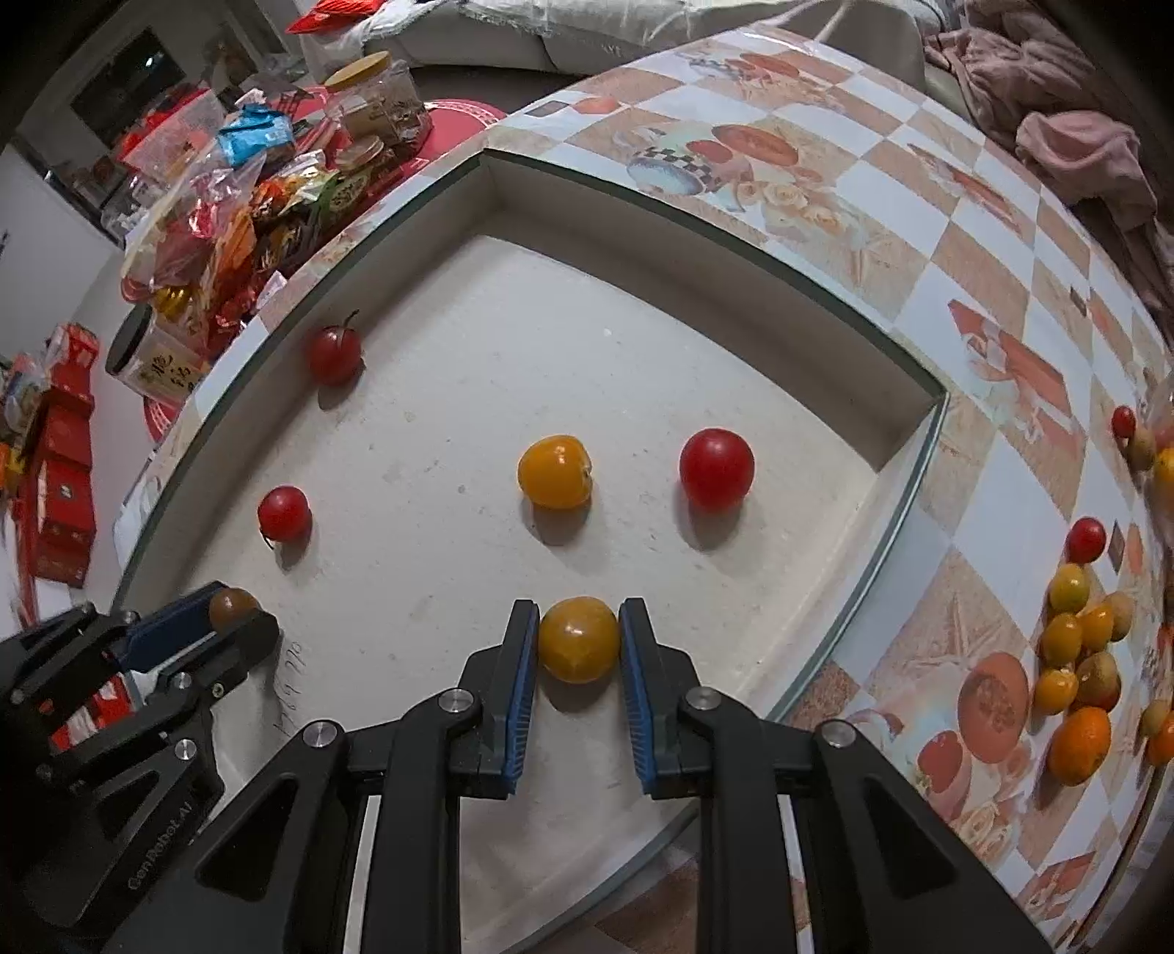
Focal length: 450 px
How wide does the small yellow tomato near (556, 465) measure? The span of the small yellow tomato near (556, 465) from edge to edge is 2.1 centimeters.
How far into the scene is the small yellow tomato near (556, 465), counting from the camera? The small yellow tomato near (556, 465) lies at roughly 12.5 centimeters from the camera.
